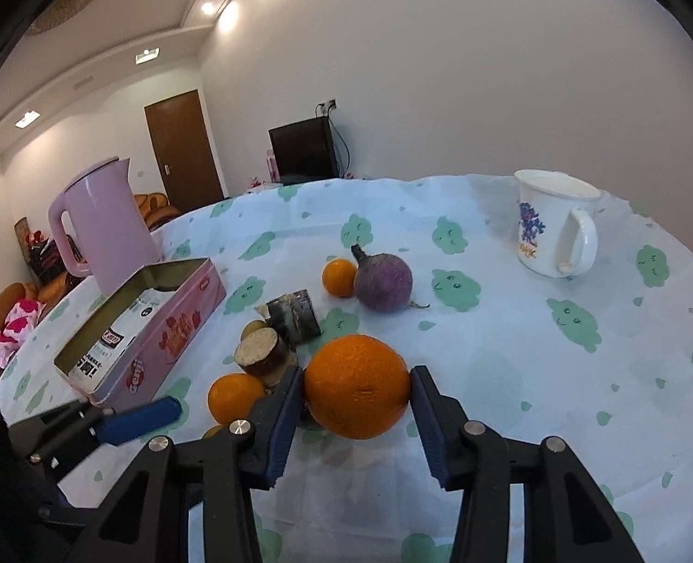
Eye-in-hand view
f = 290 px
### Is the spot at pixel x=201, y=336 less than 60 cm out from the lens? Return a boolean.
True

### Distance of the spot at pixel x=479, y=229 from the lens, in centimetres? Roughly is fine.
About 33 cm.

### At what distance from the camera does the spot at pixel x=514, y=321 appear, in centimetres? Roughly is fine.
It's 20 cm away.

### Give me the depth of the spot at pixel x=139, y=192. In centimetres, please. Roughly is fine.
Somewhere near 318 cm.

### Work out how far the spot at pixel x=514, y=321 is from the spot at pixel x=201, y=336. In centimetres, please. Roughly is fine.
About 29 cm apart.

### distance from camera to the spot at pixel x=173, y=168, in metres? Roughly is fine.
Its depth is about 3.41 m.

